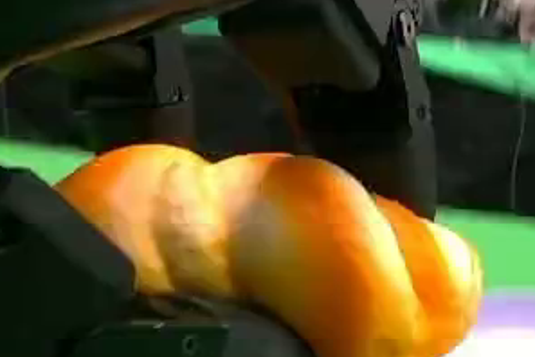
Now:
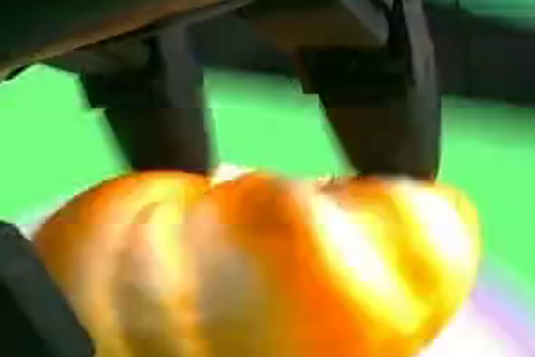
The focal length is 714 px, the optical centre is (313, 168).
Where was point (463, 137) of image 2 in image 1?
out of view
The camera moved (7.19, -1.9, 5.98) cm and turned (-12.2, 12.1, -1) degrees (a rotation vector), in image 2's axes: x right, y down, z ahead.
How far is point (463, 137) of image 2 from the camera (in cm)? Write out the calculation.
Same point in image 1: out of view, so can't triangulate
Depth ~ 49.0 cm
